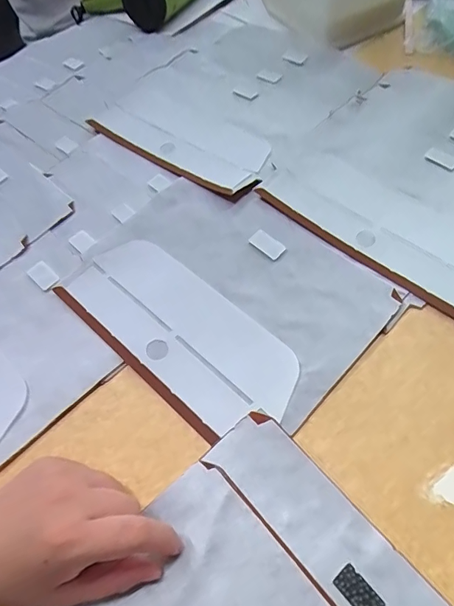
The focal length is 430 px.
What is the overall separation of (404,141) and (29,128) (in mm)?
497

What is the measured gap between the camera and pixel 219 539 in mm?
288

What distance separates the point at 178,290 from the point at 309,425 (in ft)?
0.526

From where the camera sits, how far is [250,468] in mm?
311

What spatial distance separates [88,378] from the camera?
1.148ft

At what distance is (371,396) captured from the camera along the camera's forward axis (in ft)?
1.083

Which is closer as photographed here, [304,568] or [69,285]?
[304,568]

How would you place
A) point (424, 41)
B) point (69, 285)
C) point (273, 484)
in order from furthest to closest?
point (424, 41), point (69, 285), point (273, 484)

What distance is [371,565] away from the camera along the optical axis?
27.1 centimetres

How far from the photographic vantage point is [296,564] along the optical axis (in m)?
0.277

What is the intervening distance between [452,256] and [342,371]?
16.1 centimetres

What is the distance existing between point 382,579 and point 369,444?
83 mm

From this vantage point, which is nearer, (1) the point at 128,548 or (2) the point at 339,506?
(1) the point at 128,548

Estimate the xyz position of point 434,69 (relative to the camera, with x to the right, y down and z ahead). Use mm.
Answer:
(266, -299, 554)

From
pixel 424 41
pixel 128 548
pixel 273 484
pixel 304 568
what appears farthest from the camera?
pixel 424 41

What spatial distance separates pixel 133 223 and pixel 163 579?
30.2cm

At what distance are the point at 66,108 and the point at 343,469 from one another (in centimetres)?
63.1

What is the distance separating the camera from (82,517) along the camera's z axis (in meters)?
0.255

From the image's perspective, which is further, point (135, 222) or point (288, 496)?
point (135, 222)

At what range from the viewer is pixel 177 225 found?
0.423 metres

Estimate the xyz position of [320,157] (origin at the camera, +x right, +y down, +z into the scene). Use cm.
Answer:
(9.9, -15.4, 45.7)

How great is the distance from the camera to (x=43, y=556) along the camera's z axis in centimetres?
24.1

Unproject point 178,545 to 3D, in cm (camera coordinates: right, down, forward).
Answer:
(-3.1, 15.5, 27.6)
